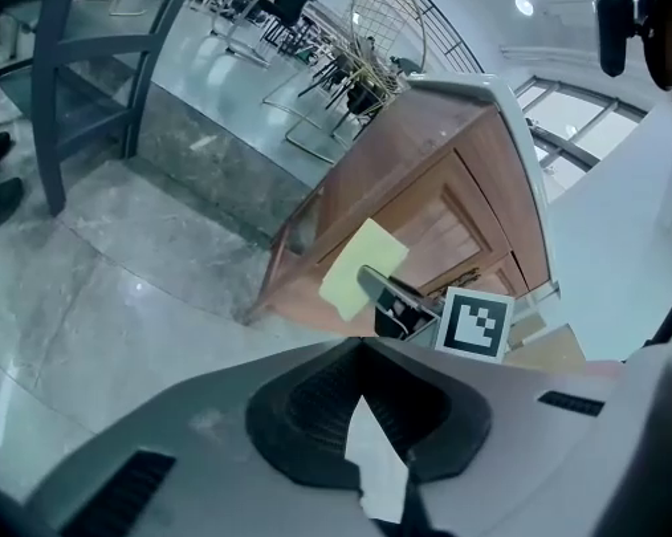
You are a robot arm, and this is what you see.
Is the distance from the camera to the point at x=271, y=275 smaller than the distance from the camera to the cloth at x=367, y=245?
no
What depth would a depth sensor at the camera report for the point at x=488, y=241? Use millimeters.
The depth is 300 millimetres.
How far do you reckon the cloth at x=367, y=245 is from the cabinet at x=439, y=202? Use millimeters.
It's about 122 millimetres.
From the point at x=488, y=241, how far is the point at x=251, y=81? Use millimeters.
Somewhere around 1350 millimetres.
what is the distance from camera to the point at x=251, y=81 minus the distance to the point at x=487, y=188
Use millimeters.
by 584 millimetres
Estimate the true distance between the point at x=271, y=275 and the point at x=457, y=81. Use millimeters.
I get 571 millimetres.
How far is it from the point at x=540, y=214 over to the point at x=487, y=188? Use millimeters.
About 143 millimetres, straight-line.
